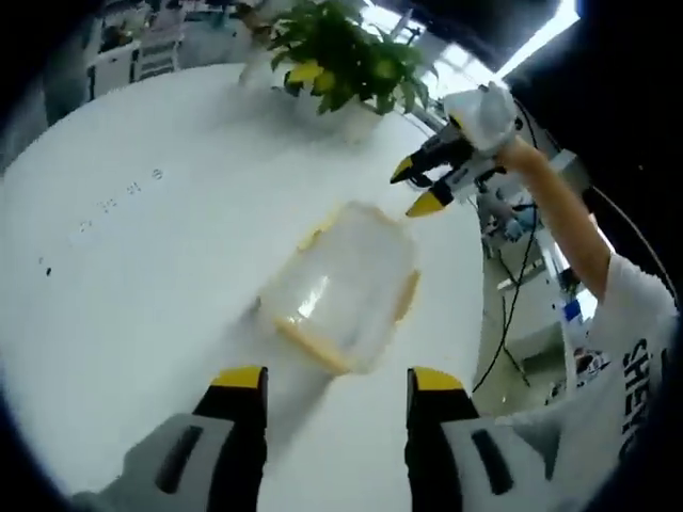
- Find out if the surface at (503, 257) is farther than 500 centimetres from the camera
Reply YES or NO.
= NO
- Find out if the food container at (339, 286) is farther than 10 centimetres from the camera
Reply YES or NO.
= YES
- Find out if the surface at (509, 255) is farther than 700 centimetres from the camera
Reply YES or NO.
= NO
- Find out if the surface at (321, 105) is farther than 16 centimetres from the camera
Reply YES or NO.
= YES
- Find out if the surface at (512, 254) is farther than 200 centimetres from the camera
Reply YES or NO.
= YES
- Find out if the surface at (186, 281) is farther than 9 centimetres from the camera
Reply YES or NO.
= YES
